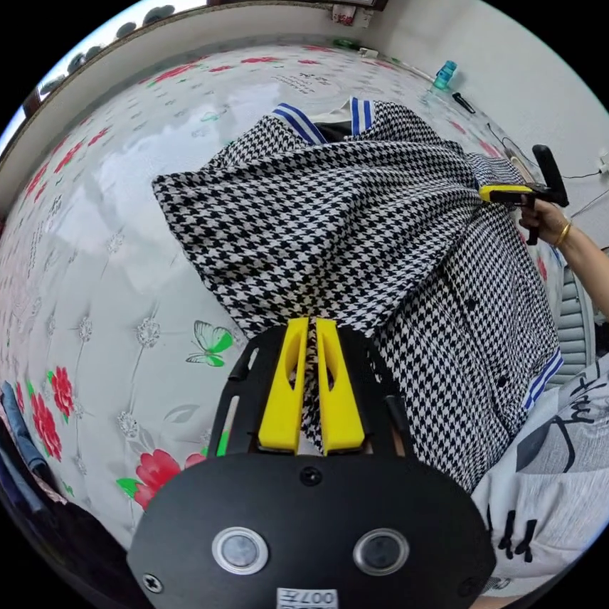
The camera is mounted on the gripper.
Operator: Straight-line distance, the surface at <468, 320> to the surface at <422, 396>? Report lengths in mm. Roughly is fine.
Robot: Roughly 114mm
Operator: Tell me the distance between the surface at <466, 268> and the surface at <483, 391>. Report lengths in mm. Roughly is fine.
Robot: Roughly 163mm
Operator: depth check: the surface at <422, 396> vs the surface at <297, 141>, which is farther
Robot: The surface at <297, 141>
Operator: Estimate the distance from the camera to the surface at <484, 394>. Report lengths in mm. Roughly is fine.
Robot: Roughly 174mm
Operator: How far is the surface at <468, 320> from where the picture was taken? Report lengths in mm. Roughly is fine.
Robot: Roughly 195mm
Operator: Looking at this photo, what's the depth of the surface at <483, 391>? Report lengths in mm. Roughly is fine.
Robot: Roughly 175mm
